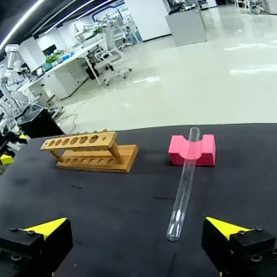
What is the range offset of pixel (50,129) behind the tube at pixel (184,185)? (in meters)
Answer: 1.80 metres.
Quick check: how far is the tube at pixel (184,185) from pixel (209,71)? (in meters)
Answer: 2.40 metres.
How far away does pixel (83,182) sit from the point where this was shot? (in meters)
Answer: 0.40 metres.
What's the distance to pixel (84,204) from the camera position? (in meters)
Answer: 0.35 metres.
Give me the direct distance from the block at pixel (193,150) to pixel (58,65). (in meters)
Answer: 3.85 metres.
between the block at pixel (193,150) and pixel (58,65) which is further from camera
Answer: Pixel (58,65).
